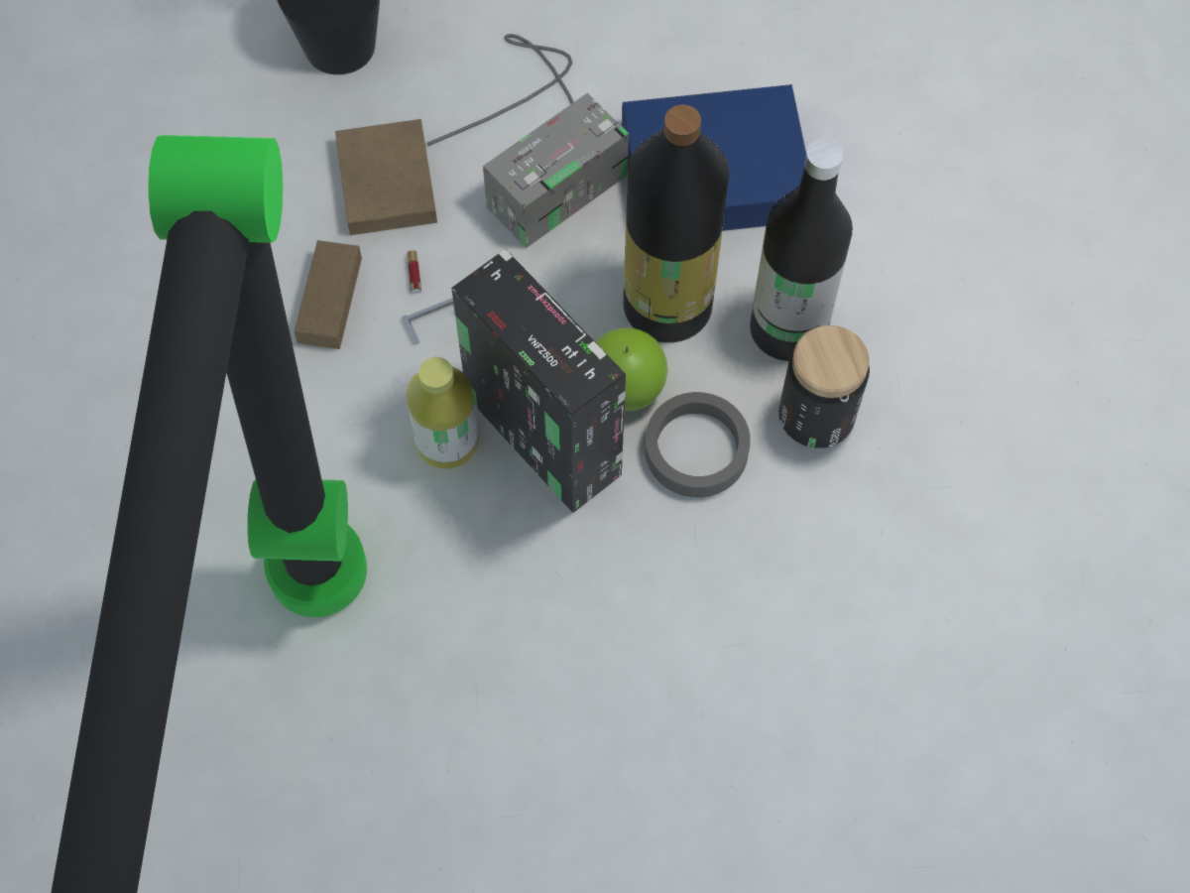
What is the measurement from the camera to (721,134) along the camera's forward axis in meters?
1.835

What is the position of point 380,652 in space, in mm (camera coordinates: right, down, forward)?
(-193, 185, 1657)

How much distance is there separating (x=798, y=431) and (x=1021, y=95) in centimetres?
47.2

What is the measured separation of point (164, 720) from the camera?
3.835 ft

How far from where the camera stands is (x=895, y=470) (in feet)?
5.685

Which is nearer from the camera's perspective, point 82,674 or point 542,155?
point 82,674

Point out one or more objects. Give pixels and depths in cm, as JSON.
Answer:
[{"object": "bottle", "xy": [801, 256], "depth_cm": 160.8}]

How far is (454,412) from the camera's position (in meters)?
1.640

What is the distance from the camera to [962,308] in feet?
5.924

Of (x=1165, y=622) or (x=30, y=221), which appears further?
(x=30, y=221)

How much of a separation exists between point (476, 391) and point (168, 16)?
0.576m

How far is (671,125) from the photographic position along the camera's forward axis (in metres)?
1.522

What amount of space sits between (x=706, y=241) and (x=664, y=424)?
0.649 ft

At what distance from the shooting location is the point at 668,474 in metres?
1.704

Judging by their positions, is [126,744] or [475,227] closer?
[126,744]

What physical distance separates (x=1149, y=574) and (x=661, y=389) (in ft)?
1.573

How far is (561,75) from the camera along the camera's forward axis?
6.281ft

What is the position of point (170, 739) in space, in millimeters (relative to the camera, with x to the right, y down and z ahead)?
(-374, 258, 1622)
